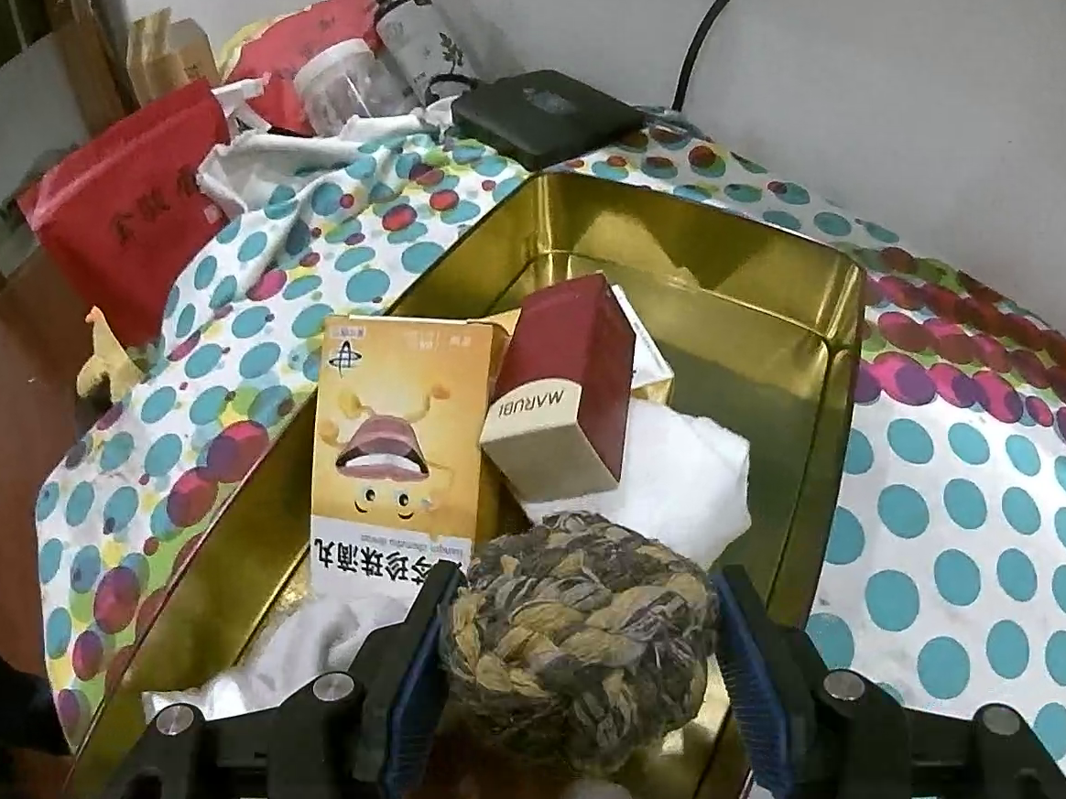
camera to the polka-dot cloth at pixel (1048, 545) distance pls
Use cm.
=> 18.4
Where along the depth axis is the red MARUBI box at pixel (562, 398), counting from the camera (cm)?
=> 13.5
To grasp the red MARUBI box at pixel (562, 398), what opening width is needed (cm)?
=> 3.7
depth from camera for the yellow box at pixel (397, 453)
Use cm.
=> 14.3
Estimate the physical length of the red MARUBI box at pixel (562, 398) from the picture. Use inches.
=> 2.6
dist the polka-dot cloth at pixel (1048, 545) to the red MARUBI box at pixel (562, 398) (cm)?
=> 22.2
